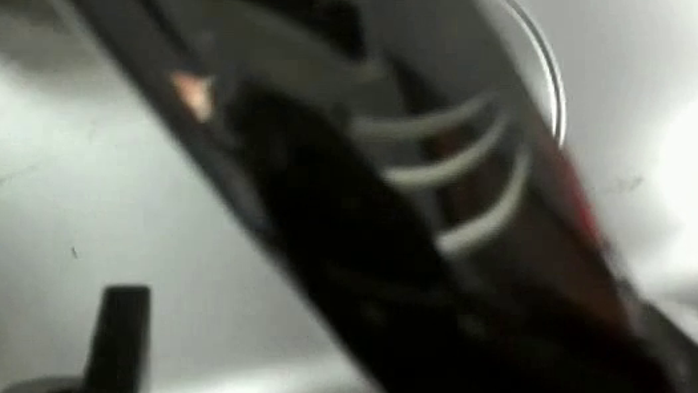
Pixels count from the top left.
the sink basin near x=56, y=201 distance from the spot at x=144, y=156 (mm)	37
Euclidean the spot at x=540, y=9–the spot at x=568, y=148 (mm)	55
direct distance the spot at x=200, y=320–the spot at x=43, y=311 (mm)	60
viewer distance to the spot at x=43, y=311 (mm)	351
